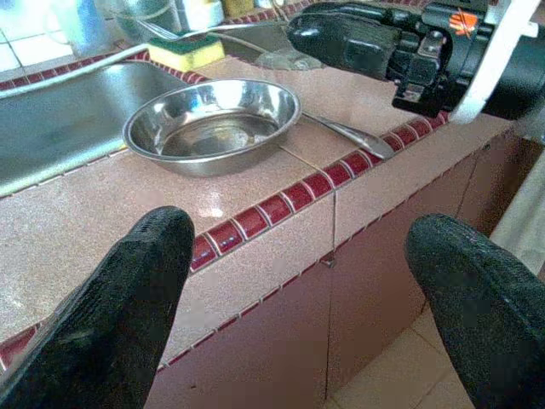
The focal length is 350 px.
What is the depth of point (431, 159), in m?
0.320
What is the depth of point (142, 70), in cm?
53.7
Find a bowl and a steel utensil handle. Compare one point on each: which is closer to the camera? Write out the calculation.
Bowl: pixel (213, 120), depth ≈ 33.3 cm
Steel utensil handle: pixel (350, 135), depth ≈ 28.3 cm
Comparison: 28.3 < 33.3
Answer: steel utensil handle
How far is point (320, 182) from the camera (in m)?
0.251
